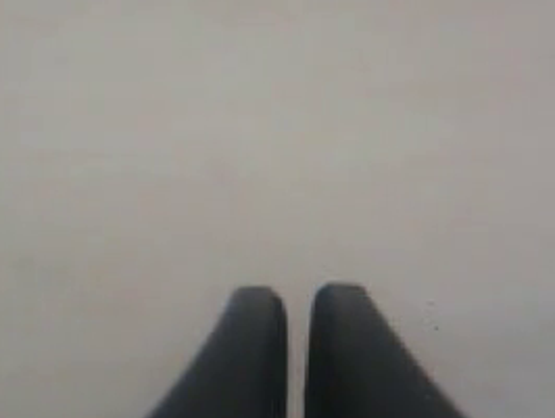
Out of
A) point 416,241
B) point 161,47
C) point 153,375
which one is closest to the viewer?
point 153,375

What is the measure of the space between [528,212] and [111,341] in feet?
0.63

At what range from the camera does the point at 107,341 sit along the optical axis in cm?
38.6

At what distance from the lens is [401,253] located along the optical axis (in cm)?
42.9

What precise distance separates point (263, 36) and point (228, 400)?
19.91 inches

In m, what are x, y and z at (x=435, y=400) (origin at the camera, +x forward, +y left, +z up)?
(0.091, -0.014, -0.017)

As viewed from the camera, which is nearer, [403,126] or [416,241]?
[416,241]

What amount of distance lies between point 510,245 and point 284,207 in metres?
0.10

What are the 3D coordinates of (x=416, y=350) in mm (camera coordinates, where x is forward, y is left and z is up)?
(386, -52, -52)

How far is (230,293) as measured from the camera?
1.338ft

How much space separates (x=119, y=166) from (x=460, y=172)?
15.8 cm

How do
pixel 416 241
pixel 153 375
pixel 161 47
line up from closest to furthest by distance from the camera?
pixel 153 375 < pixel 416 241 < pixel 161 47

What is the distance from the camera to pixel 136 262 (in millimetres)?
422

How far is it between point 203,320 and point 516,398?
0.12 metres

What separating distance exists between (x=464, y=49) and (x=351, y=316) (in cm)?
48.9

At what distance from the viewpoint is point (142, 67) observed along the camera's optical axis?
55.0cm

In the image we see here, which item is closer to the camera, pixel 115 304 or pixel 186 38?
pixel 115 304

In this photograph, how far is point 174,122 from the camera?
0.51 m

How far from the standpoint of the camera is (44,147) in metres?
0.49

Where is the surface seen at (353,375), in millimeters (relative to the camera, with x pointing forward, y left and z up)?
(94, -7, -15)

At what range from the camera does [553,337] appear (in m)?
0.39

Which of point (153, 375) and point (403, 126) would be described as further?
point (403, 126)

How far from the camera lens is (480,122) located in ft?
1.69
